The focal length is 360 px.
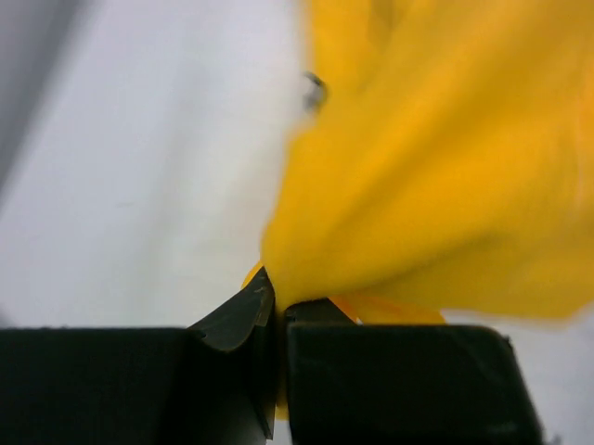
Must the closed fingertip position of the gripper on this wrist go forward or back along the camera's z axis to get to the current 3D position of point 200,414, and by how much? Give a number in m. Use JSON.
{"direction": "back", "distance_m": 0.096}

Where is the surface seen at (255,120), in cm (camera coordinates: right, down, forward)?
(-3.9, -9.5, 32.2)

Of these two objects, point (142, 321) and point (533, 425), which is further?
point (142, 321)

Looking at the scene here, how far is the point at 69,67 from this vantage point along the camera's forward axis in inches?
15.09

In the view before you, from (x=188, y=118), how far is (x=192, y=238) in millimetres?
115

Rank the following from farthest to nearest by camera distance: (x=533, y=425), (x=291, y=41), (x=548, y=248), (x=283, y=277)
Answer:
(x=291, y=41), (x=548, y=248), (x=283, y=277), (x=533, y=425)

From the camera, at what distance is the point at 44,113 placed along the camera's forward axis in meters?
0.40

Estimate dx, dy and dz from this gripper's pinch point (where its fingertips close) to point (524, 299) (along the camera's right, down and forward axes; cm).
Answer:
(15.7, 3.2, 9.2)

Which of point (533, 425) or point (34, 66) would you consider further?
point (34, 66)

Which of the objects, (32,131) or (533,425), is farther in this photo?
(32,131)

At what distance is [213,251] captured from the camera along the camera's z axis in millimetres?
348

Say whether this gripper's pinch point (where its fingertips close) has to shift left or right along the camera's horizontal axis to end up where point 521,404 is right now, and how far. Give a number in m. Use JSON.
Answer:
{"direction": "right", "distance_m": 0.024}

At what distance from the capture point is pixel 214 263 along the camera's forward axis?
34.8cm

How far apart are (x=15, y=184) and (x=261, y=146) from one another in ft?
1.06

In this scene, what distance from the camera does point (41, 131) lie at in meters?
0.40

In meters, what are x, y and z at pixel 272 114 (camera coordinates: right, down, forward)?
(-0.024, -0.099, 0.316)

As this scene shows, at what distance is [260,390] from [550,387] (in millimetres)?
281

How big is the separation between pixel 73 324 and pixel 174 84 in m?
0.29

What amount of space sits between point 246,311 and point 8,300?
0.51 metres

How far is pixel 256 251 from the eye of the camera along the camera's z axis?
0.33 meters

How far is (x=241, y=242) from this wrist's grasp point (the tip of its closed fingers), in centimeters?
19.3

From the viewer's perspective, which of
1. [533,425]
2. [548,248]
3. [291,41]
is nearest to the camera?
[533,425]

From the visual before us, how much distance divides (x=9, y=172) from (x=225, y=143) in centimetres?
29.8

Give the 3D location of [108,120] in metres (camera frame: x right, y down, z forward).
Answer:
(-0.198, -0.111, 0.373)

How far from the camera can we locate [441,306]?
0.752 ft

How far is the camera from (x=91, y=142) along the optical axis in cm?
38.2

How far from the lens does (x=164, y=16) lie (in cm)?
34.3
